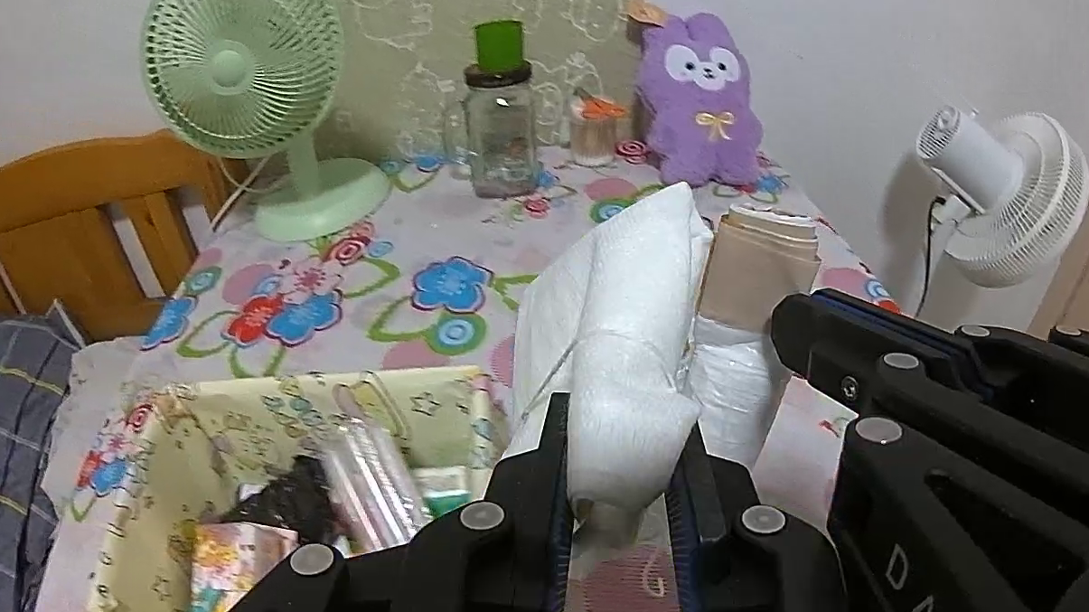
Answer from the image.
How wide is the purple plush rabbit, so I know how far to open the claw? Something like 13.7 cm.
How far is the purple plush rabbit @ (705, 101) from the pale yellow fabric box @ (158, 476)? They're about 60.2 cm apart.
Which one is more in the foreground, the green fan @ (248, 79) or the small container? Should be the green fan.
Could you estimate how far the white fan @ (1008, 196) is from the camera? The white fan @ (1008, 196) sits about 65.7 cm away.
